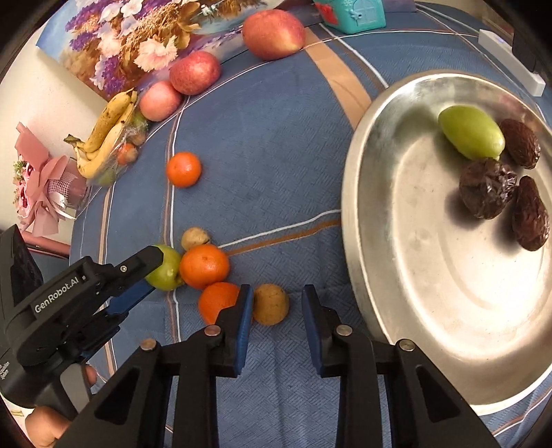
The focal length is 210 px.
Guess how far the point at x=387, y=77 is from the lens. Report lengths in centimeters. 12.0 cm.
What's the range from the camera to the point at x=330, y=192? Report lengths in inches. 5.2 in.
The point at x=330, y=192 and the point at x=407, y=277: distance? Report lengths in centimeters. 7.2 cm.
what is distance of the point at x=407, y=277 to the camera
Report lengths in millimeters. 102 mm.
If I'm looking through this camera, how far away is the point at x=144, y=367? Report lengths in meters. 0.051 m.
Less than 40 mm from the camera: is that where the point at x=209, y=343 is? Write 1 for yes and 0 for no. 0
